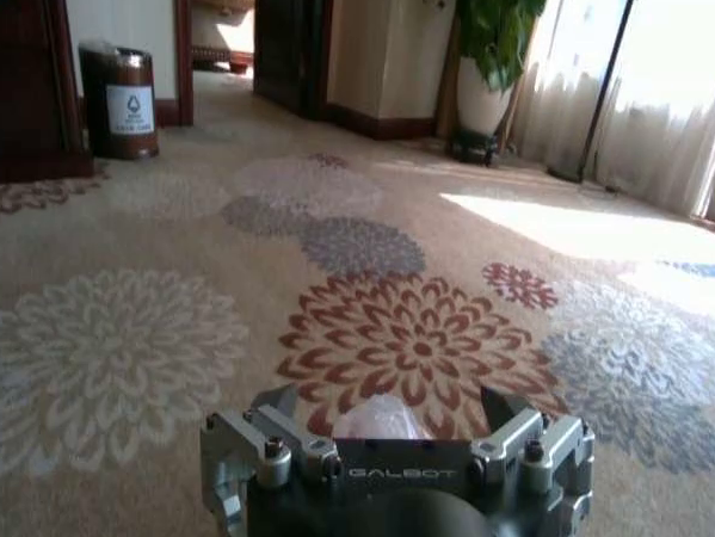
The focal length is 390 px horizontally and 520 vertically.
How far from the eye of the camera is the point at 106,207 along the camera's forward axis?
1073 millimetres

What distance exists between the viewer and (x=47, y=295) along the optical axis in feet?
2.448

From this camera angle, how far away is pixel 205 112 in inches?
85.79

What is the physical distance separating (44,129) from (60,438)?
92.2cm

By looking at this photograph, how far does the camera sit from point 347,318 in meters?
0.825

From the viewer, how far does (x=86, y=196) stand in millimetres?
1107

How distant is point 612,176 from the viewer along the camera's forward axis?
7.451 feet

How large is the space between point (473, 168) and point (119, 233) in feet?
5.518

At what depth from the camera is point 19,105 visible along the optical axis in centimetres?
108.4

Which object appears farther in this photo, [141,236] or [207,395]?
[141,236]

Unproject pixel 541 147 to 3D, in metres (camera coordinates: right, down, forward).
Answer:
(1.247, -0.615, 2.576)

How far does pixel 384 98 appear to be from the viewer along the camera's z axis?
2273mm

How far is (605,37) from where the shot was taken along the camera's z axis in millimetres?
2204

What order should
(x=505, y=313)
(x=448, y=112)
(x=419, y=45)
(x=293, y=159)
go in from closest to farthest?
(x=505, y=313), (x=293, y=159), (x=419, y=45), (x=448, y=112)

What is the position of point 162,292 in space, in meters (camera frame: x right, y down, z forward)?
(-0.395, 0.037, 0.802)

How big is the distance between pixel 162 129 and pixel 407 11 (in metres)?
1.385

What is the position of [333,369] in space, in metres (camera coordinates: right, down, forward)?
(-0.041, 0.134, 0.693)

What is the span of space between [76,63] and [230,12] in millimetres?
2233

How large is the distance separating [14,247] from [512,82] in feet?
6.713

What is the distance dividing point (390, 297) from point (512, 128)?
7.081ft

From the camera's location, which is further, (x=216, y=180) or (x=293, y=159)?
(x=293, y=159)

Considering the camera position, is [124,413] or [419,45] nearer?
[124,413]

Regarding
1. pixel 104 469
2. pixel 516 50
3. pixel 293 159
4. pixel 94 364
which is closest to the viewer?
pixel 104 469
